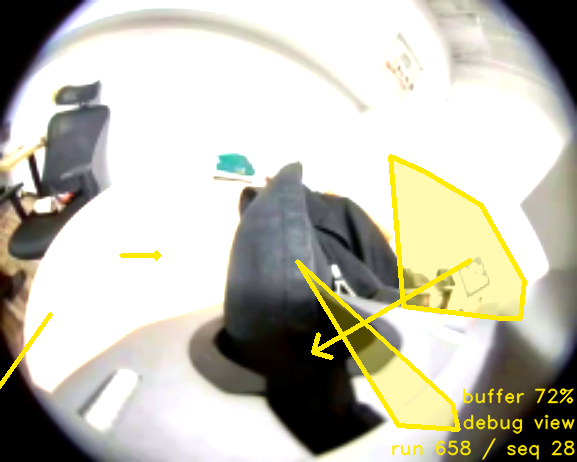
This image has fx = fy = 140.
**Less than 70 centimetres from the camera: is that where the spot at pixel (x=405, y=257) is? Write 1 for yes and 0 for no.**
0

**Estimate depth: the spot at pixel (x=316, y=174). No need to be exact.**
approximately 108 centimetres

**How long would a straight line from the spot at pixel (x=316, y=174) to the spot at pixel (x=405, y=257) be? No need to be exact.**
approximately 110 centimetres

